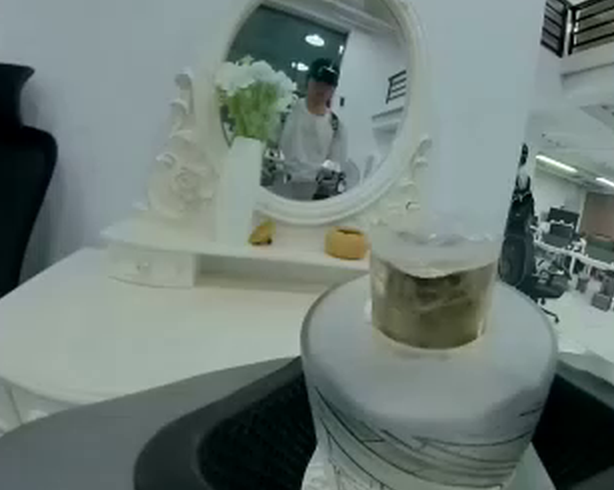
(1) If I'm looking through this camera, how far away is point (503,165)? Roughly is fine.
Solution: Looking through the camera, point (503,165) is about 31 inches away.
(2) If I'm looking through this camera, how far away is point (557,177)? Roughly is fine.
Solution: Looking through the camera, point (557,177) is about 141 inches away.
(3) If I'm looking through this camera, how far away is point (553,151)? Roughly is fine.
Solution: Looking through the camera, point (553,151) is about 133 inches away.
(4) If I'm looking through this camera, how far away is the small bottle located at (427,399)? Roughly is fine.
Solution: Looking through the camera, the small bottle located at (427,399) is about 3 inches away.
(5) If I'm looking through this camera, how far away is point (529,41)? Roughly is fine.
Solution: Looking through the camera, point (529,41) is about 27 inches away.
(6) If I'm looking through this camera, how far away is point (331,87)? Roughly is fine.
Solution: Looking through the camera, point (331,87) is about 28 inches away.
